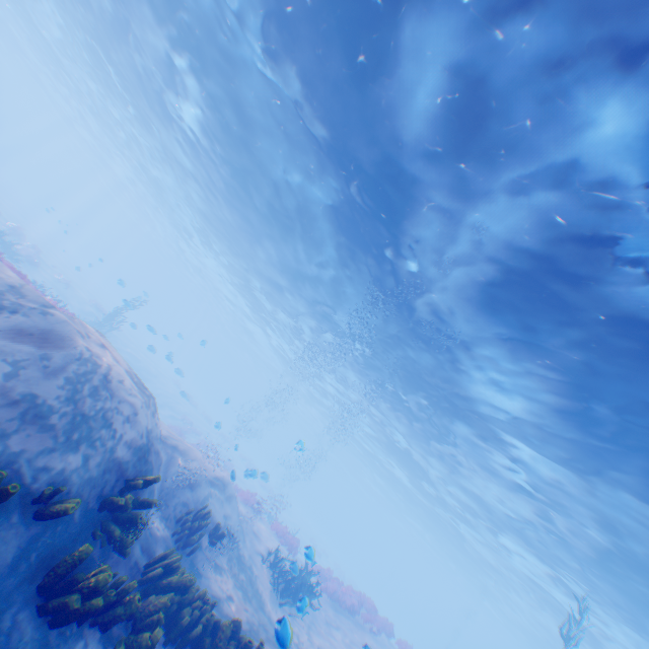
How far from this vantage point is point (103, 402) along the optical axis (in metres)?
5.72

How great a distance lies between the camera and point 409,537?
71.6 meters

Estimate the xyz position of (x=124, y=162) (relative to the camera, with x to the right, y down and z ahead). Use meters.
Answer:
(-25.00, -20.19, 40.50)

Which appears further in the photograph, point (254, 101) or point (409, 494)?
point (409, 494)

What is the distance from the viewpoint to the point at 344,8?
839cm

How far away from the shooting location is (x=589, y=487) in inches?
533

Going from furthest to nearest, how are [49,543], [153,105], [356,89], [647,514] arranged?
[153,105], [647,514], [356,89], [49,543]

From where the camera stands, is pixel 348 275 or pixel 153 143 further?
pixel 153 143

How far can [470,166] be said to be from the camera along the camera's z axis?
28.2ft

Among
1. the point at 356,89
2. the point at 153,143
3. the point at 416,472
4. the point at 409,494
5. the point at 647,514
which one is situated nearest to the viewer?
the point at 356,89

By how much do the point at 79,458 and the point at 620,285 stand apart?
1162cm

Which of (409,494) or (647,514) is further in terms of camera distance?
(409,494)

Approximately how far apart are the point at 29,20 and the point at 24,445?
4699 cm

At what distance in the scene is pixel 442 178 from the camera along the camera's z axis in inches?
372

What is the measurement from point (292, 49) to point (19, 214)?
41.8m

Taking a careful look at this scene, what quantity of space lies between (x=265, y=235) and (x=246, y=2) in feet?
40.5

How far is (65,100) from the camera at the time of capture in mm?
42938

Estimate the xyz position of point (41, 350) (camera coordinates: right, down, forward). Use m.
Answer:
(-4.57, 0.42, 5.23)

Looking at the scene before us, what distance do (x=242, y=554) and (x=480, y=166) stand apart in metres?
13.8

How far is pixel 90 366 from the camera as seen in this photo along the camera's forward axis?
227 inches

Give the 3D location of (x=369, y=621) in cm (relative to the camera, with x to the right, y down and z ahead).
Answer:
(235, 1542, 1688)

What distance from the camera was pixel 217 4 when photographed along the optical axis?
11602 millimetres

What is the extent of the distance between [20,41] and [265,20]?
2047 inches
